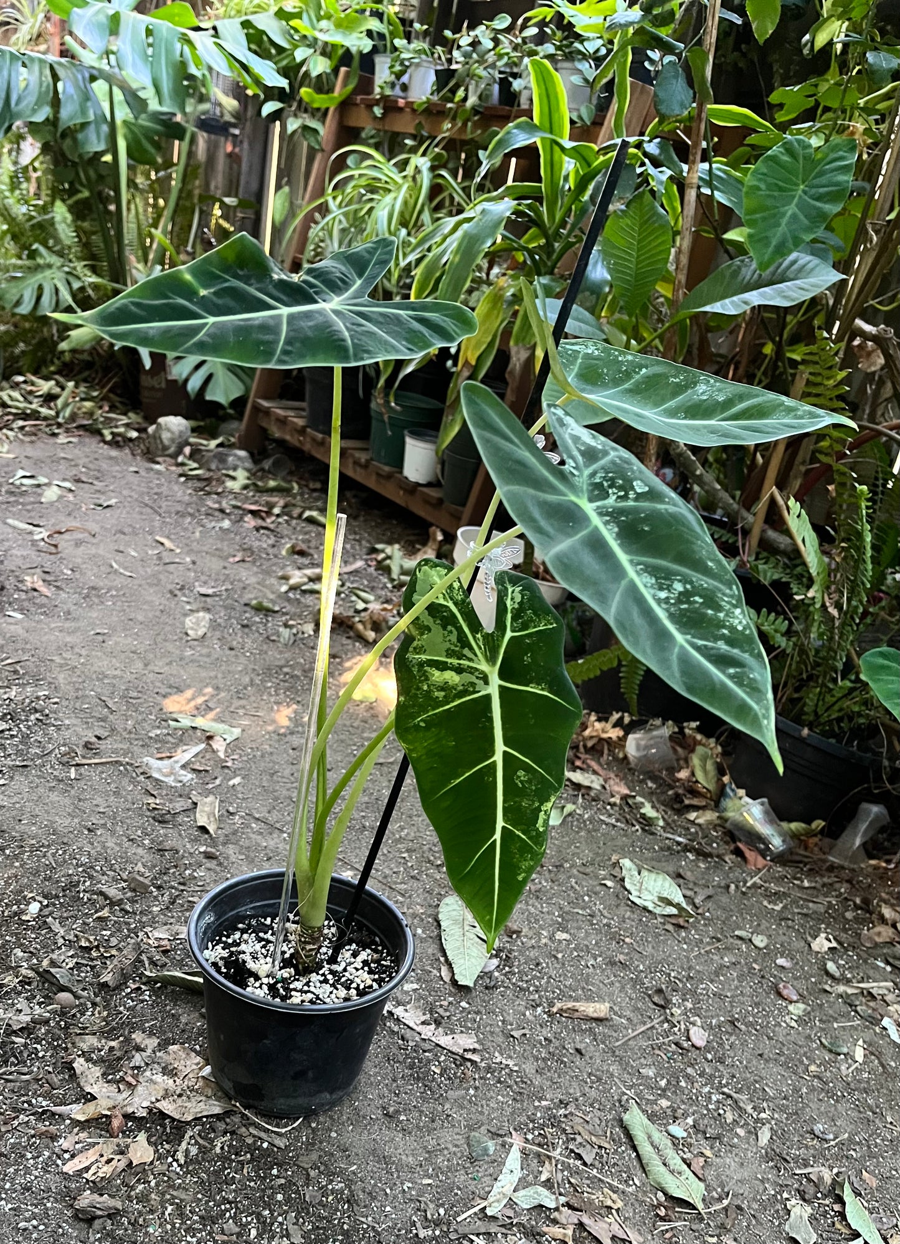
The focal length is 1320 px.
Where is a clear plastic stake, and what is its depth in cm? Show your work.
Pixel: (309, 731)
Opposite edges: (273, 973), (343, 514)
Size in pixels = √((343 - 273)² + (973 - 514)²) = 464 px
True size ≈ 31.9 cm
Distance from the camera = focal length · true size / size in pixels = 1320 · 31.9 / 464 = 90.8 cm
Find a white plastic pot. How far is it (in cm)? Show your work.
Pixel: (479, 584)
Opposite edges: (475, 527), (491, 630)
Size in pixels = √((491 - 475)² + (630 - 527)²) = 104 px
True size ≈ 13.4 cm
Distance from the camera = focal length · true size / size in pixels = 1320 · 13.4 / 104 = 170.1 cm
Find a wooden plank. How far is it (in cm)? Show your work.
Pixel: (362, 466)
Opposite edges: (258, 410), (459, 524)
Size in pixels = √((459 - 258)² + (524 - 410)²) = 231 px
True size ≈ 38.4 cm
Distance from the camera = focal length · true size / size in pixels = 1320 · 38.4 / 231 = 219.4 cm
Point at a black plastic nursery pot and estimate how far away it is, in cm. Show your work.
Pixel: (280, 1030)
Opposite edges: (283, 871), (290, 1117)
Size in pixels = √((290 - 283)² + (1117 - 871)²) = 246 px
True size ≈ 17.7 cm
Distance from the camera = focal length · true size / size in pixels = 1320 · 17.7 / 246 = 95.0 cm
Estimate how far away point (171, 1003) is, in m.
1.064
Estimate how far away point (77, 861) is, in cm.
119.5
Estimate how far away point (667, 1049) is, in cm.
112.5
